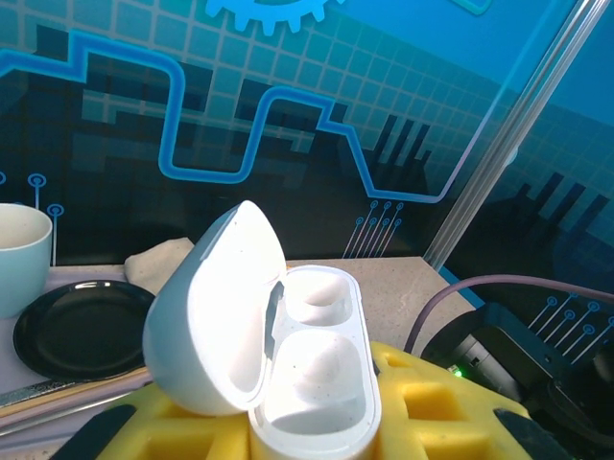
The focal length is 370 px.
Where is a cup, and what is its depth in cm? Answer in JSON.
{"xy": [26, 227], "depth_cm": 40.1}
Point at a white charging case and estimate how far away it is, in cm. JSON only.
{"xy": [259, 339], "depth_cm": 7.0}
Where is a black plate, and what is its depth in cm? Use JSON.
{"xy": [80, 333], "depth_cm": 40.3}
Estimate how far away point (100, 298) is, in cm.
44.3
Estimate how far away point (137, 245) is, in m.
0.536
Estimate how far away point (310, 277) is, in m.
0.095
